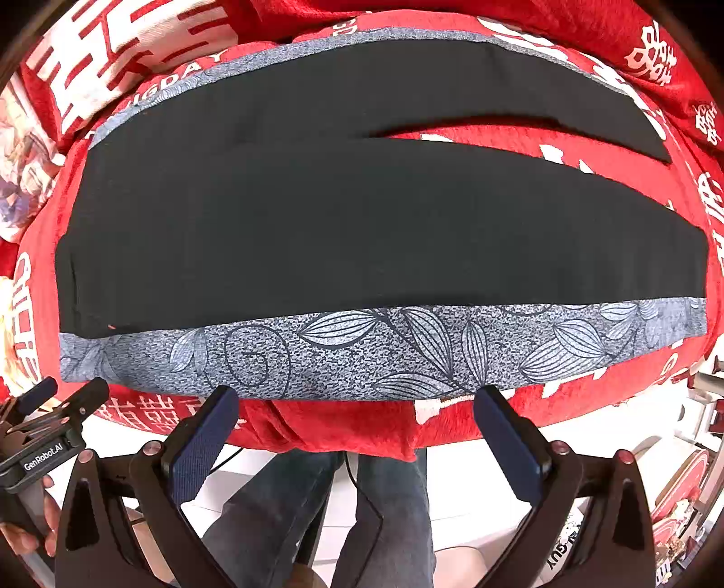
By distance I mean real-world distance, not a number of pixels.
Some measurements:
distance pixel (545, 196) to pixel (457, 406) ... 168 millimetres.
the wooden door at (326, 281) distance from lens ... Not in view.
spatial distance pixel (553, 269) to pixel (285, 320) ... 188 millimetres.
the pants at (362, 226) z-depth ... 170 millimetres.
